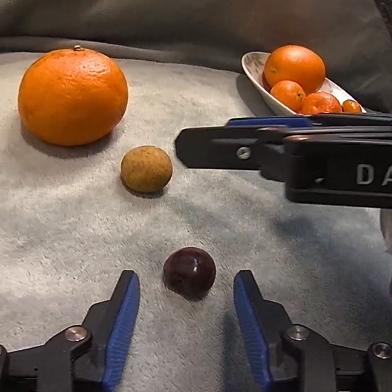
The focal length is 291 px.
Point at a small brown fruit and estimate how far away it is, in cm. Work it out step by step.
Location: (147, 167)
Opposite edges: (120, 169), (173, 169)
Size in the image = 173 - 120 = 53 px
Real size ≈ 2.9 cm
Depth = focal length × real size / size in the image = 291 × 2.9 / 53 = 15.9 cm
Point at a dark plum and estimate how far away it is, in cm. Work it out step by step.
Location: (190, 272)
Opposite edges: (166, 259), (213, 283)
Size in the image = √((213 - 166)² + (283 - 259)²) = 53 px
Real size ≈ 2.4 cm
Depth = focal length × real size / size in the image = 291 × 2.4 / 53 = 13.2 cm
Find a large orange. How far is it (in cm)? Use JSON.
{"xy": [72, 97], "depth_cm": 14.2}
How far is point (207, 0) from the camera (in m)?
0.25
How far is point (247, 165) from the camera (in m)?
0.12
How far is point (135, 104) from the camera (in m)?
0.22
